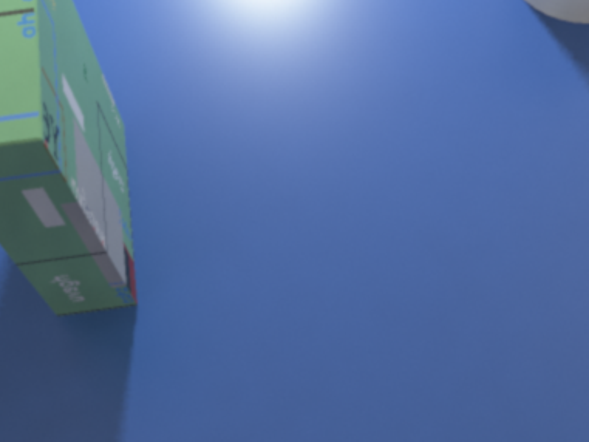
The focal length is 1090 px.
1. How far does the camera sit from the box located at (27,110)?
35.7 centimeters.
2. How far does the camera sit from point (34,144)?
35.6 centimeters.
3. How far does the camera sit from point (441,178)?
52.2 centimeters.
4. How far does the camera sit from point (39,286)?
46.7 centimeters.
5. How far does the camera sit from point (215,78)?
55.1 centimeters.
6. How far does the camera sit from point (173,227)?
51.9 centimeters.
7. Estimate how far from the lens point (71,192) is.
39.0 centimeters.
